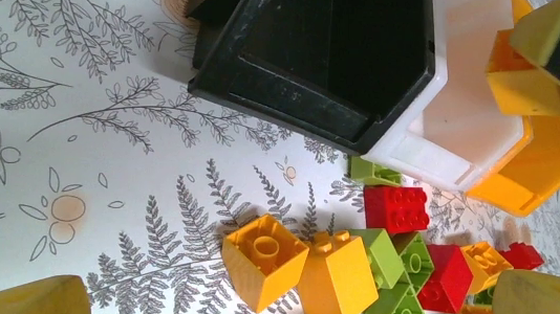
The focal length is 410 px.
Should someone push the red lego at 443,293 rightward, as the camera sees it, to bring it within the gripper's reach?
Answer:
No.
Assuming x increases rightward, does the red lego at 443,293 have a larger x-coordinate than the image's centre pixel?
Answer:
Yes.
